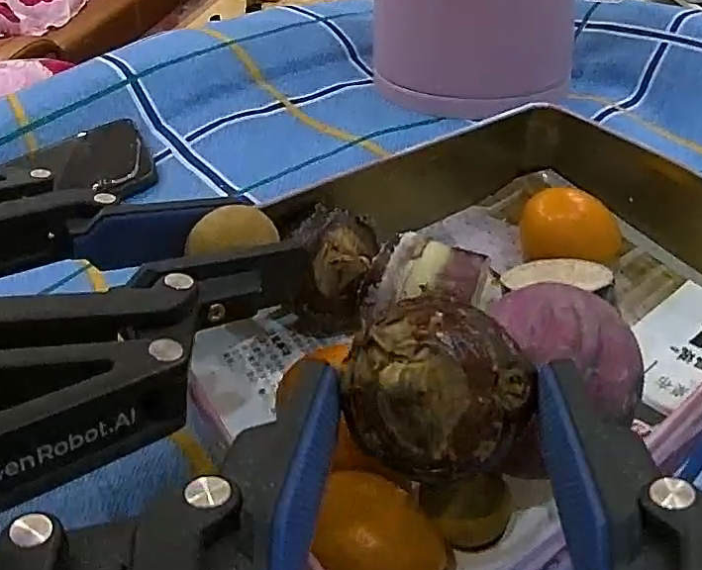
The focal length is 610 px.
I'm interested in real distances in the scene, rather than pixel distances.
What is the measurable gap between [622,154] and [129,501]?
23.5 centimetres

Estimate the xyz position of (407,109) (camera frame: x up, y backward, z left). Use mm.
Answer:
(111, -374, -35)

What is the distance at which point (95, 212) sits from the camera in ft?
0.550

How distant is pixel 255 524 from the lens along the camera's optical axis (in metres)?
0.079

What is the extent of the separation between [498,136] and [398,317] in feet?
0.544

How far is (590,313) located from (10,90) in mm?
1406

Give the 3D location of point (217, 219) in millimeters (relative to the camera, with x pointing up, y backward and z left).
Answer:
(19, -175, 39)

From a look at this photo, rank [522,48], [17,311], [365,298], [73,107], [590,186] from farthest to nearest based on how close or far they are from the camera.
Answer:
[73,107], [522,48], [590,186], [365,298], [17,311]

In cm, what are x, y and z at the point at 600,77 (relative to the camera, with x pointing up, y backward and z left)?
(14.5, -38.6, -17.5)

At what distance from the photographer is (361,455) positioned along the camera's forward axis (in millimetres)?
154

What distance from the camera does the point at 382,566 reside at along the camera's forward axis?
13.1 centimetres

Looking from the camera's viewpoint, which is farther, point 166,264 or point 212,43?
point 212,43

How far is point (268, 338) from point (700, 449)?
0.158 m

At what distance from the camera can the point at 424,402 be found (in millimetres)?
116

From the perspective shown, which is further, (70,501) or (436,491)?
(70,501)

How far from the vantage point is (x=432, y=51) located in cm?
34.6

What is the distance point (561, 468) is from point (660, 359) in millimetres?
132

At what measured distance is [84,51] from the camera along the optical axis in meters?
2.009

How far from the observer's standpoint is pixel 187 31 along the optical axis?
1.396ft

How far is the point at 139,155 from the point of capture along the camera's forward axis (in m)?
0.331

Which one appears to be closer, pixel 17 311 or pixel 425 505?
pixel 17 311

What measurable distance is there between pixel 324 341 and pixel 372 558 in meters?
0.104

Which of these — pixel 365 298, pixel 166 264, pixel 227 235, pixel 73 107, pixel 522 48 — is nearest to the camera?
pixel 166 264
